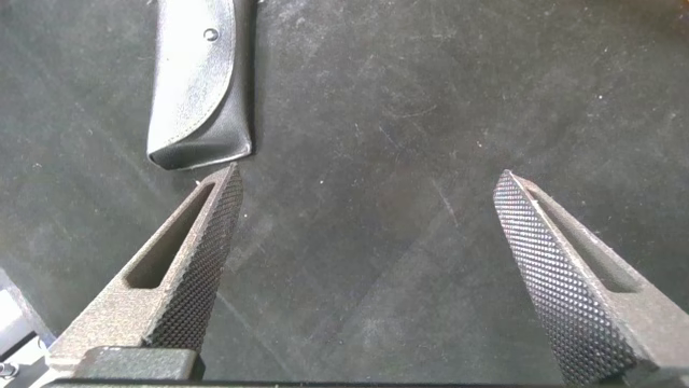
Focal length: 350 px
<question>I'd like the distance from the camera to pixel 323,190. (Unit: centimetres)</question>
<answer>24.3 cm</answer>
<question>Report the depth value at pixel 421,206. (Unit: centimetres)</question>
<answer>22.7 cm</answer>
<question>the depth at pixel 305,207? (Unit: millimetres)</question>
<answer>245 mm</answer>
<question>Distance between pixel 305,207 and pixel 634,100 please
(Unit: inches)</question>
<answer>8.4 in</answer>
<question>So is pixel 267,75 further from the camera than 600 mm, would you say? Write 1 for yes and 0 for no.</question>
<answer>0</answer>
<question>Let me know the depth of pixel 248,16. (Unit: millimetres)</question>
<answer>264 mm</answer>
